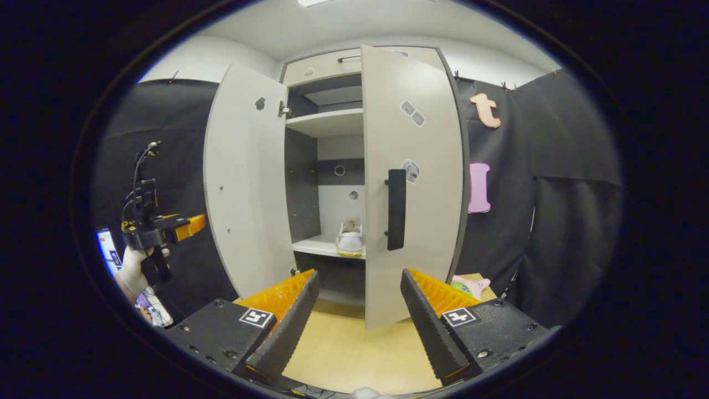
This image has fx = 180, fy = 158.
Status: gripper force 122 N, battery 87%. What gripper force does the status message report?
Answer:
The reported gripper force is 122 N.
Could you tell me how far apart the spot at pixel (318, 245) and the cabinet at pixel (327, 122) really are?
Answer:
about 44.6 centimeters
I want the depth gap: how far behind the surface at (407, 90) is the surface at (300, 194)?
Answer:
about 31.6 centimeters
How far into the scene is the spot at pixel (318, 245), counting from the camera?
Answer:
about 55.4 centimeters
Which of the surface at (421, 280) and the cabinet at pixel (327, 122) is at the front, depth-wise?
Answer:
the surface at (421, 280)
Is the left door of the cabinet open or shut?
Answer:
The left door of the cabinet is open.
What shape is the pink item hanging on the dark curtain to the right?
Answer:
It is shaped like a capital letter I.
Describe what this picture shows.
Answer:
A wide-angle view shows a tall pale cabinet standing open between black curtains, with two gripper fingers in front and a hand holding a black and orange device on the left.
